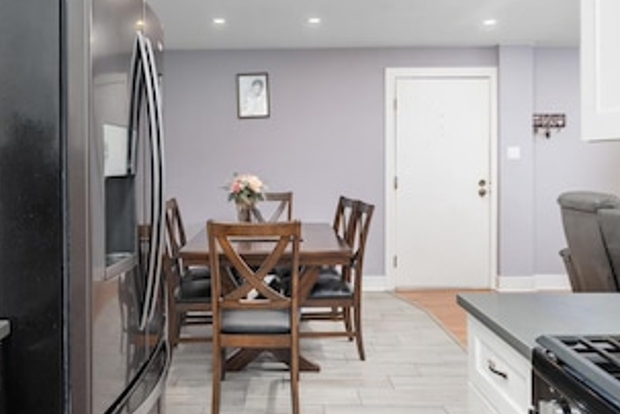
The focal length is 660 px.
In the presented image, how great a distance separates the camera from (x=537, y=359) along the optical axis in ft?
4.15

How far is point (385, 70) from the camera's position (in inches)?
260

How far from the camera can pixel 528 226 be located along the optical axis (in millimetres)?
6703

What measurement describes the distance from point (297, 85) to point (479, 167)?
1.99 m

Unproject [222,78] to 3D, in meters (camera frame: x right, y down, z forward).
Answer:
(-0.89, -1.28, 6.51)

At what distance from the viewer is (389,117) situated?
661 centimetres

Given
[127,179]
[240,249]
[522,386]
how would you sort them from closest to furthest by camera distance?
[522,386] < [127,179] < [240,249]

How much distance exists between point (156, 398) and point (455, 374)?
233 cm

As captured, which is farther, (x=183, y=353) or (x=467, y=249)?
(x=467, y=249)

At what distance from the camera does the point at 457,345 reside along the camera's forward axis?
4539 millimetres

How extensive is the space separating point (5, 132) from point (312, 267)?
224 cm

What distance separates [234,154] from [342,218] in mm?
1631

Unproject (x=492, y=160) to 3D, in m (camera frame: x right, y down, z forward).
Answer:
(1.80, -0.46, 6.70)

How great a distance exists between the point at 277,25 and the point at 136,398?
13.7ft

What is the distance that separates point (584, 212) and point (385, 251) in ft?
8.70

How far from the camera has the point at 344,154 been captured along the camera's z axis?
6609mm

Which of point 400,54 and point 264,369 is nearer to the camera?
point 264,369

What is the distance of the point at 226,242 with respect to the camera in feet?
10.2

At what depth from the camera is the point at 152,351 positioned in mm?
2034

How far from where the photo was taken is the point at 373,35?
5970 millimetres

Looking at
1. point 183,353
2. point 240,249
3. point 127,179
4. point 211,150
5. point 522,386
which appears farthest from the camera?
point 211,150

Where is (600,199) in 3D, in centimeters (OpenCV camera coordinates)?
(177, -5, 418)
